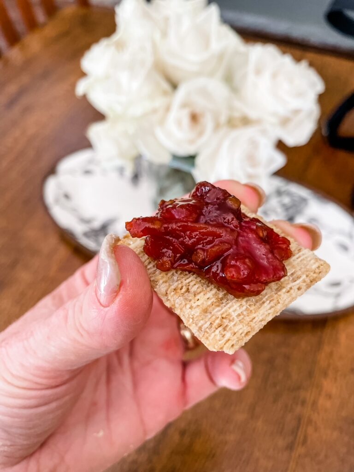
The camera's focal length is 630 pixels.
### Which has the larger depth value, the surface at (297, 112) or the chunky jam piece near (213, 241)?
I think the surface at (297, 112).

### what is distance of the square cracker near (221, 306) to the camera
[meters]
Approximately 0.178 meters.

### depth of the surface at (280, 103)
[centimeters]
Around 25.0 centimeters.

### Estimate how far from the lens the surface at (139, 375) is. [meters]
It's about 0.238 meters away.

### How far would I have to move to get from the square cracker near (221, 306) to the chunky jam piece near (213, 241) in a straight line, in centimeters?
Around 1.8 centimeters.

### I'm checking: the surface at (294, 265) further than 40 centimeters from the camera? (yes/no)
No.

